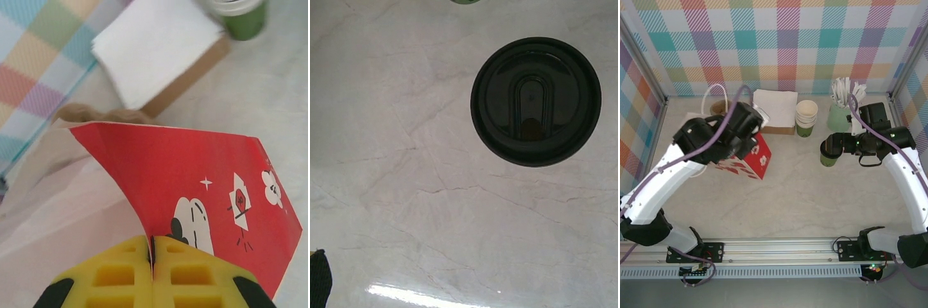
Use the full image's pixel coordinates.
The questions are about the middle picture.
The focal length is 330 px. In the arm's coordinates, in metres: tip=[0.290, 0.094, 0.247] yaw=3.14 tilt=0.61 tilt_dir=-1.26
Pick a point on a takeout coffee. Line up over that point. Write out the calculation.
Takeout coffee: at (536, 101)
Going straight down, the gripper lands at: (537, 206)
Error right in the image ≈ 0.009 m
Error up in the image ≈ 0.077 m
Image right, in the arm's axes = (cos(yaw), sin(yaw)) = (cos(3.14), sin(3.14)) = (-1.000, 0.002)
Image up, in the arm's axes = (-sin(yaw), cos(yaw)) = (-0.002, -1.000)
Move = error right * image right + error up * image up = 0.009 * (-1.000, 0.002) + 0.077 * (-0.002, -1.000) = (-0.009, -0.077) m
Goal = tip + move = (0.290, 0.094) + (-0.009, -0.077) = (0.281, 0.017) m
Length of the move = sqrt((-0.009)^2 + (-0.077)^2) = 0.078 m
Already lined up (within 0.02 m)? 0.078 >= 0.02, so no
